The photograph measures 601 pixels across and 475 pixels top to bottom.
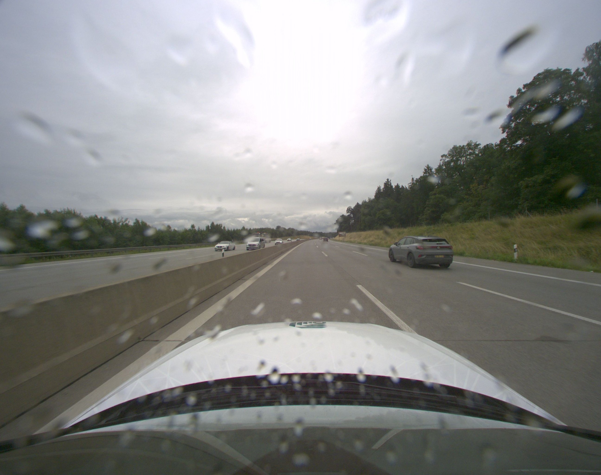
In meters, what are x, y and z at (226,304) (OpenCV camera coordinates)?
(-1.82, 1.57, 5.25)

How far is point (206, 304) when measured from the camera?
5207 mm

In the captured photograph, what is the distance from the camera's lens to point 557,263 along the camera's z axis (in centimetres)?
1160

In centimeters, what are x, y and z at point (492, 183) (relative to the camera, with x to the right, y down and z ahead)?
(2595, -719, 3106)

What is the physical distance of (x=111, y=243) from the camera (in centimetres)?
5983

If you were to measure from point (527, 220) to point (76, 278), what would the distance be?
105 ft

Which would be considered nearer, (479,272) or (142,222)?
(479,272)

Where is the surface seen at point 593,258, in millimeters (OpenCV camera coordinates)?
(16376, 1221, 12745)

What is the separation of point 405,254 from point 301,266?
5.60 metres

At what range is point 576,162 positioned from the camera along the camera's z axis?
83.9 feet

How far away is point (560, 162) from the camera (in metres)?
25.2

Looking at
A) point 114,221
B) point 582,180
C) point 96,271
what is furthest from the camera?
point 114,221

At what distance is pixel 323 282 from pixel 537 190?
31462mm

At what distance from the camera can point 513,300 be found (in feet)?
17.6

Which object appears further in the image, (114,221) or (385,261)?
(114,221)

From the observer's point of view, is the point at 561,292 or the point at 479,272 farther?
the point at 479,272

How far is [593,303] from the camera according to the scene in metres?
5.07

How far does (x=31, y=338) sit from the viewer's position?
7.13 feet

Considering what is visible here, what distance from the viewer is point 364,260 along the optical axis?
1513 centimetres

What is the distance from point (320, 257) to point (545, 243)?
639 inches

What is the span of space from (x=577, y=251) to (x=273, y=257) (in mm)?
19227

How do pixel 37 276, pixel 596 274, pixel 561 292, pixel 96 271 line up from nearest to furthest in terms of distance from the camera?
1. pixel 561 292
2. pixel 596 274
3. pixel 37 276
4. pixel 96 271

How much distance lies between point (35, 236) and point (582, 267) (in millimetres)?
74635
